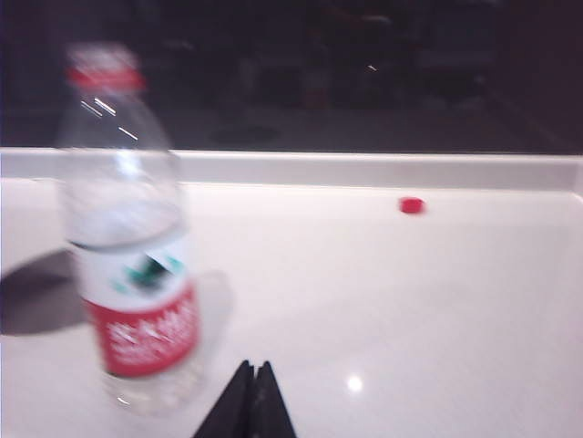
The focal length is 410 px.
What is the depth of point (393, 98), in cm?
63.9
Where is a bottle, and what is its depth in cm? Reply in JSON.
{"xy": [128, 247], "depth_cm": 21.8}
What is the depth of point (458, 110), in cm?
63.2
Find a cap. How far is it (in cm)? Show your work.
Pixel: (412, 205)
Edge pixels: (398, 205), (425, 205)
Span in pixels = 425 - 398 = 27 px
Actual span ≈ 3.7 cm
Distance from the camera = focal length * actual span / span in pixels = 410 * 3.7 / 27 = 56.2 cm
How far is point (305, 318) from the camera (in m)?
0.36
